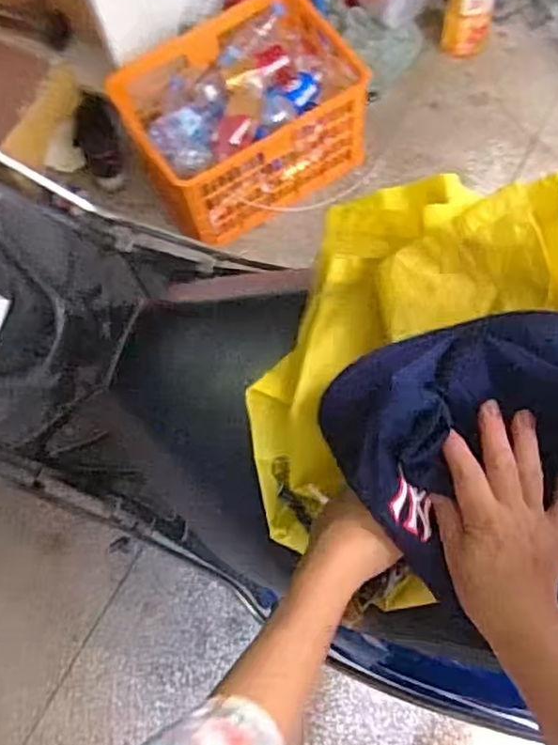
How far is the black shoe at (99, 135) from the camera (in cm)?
154.6
